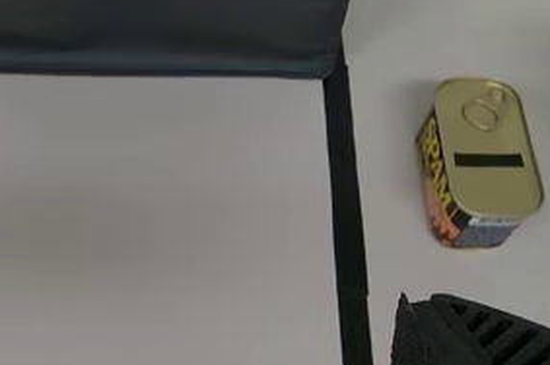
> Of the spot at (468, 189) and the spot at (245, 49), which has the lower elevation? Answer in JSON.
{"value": "spot at (245, 49)"}
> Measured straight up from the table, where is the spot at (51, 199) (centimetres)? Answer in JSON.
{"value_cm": 0.0}
